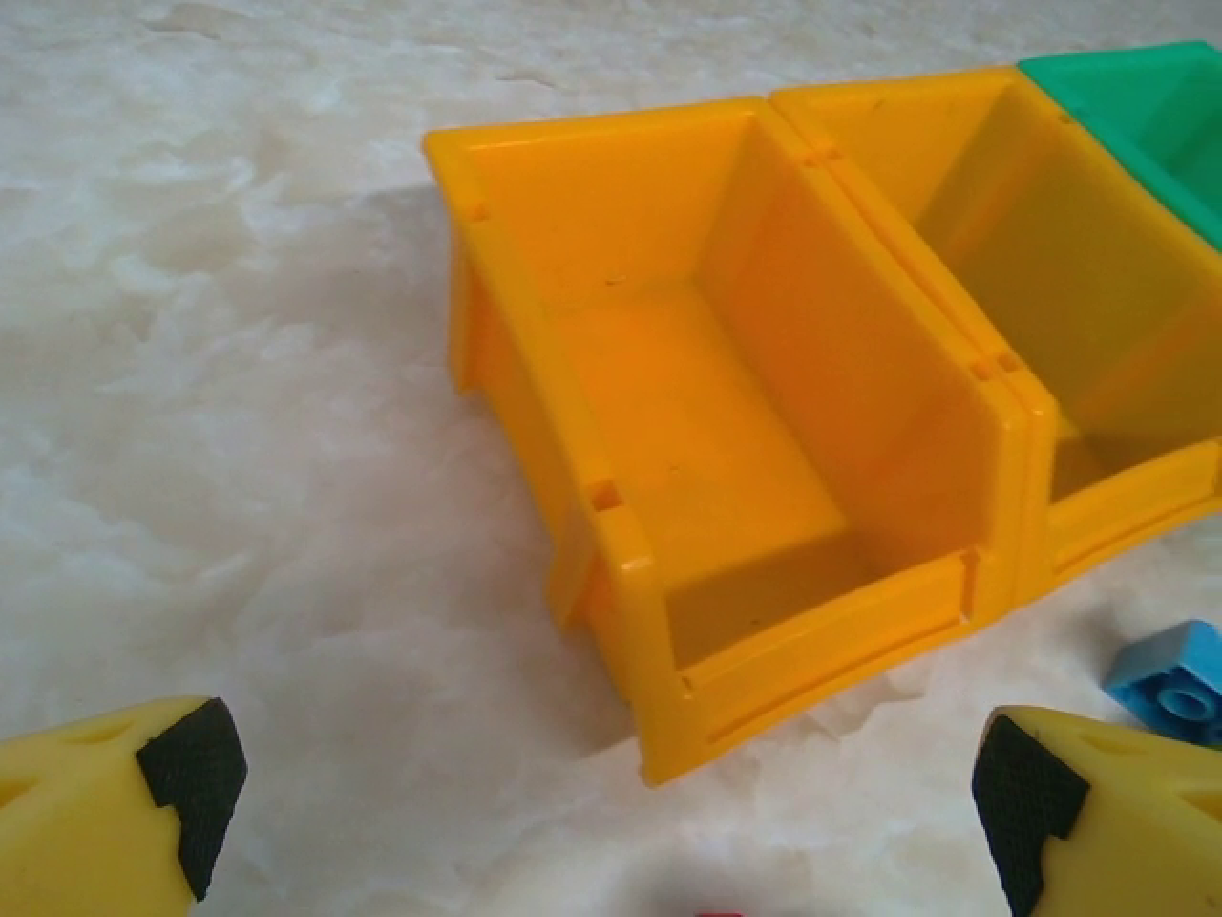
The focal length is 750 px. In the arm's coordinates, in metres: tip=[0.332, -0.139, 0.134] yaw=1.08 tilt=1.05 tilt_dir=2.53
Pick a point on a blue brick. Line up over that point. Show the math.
Blue brick: at (1165, 677)
Spot straight below the gripper: (508, 851)
Error right in the picture ≈ 0.199 m
Error up in the picture ≈ 0.051 m
Picture right, in the arm's axes = (cos(yaw), sin(yaw)) = (cos(1.08), sin(1.08)) = (0.471, 0.882)
Picture up, in the arm's axes = (-sin(yaw), cos(yaw)) = (-0.882, 0.471)
Move = error right × picture right + error up × picture up = 0.199 × (0.471, 0.882) + 0.051 × (-0.882, 0.471) = (0.049, 0.200) m
New position = tip + move = (0.332, -0.139) + (0.049, 0.200) = (0.381, 0.061) m
Distance to move = √(0.049² + 0.200²) = 0.206 m
Already lined up (within 0.02 m)? 0.206 ≥ 0.02, so no
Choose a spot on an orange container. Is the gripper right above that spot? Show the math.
Orange container: at (774, 457)
Spot straight below the gripper: (508, 851)
Error right in the picture ≈ 0.086 m
Error up in the picture ≈ 0.128 m
Picture right, in the arm's axes = (cos(yaw), sin(yaw)) = (cos(1.08), sin(1.08)) = (0.471, 0.882)
Picture up, in the arm's axes = (-sin(yaw), cos(yaw)) = (-0.882, 0.471)
Move = error right × picture right + error up × picture up = 0.086 × (0.471, 0.882) + 0.128 × (-0.882, 0.471) = (-0.072, 0.136) m
New position = tip + move = (0.332, -0.139) + (-0.072, 0.136) = (0.260, -0.003) m
Distance to move = √((-0.072)² + 0.136²) = 0.154 m
Lined up (within 0.02 m)? 0.154 ≥ 0.02, so no
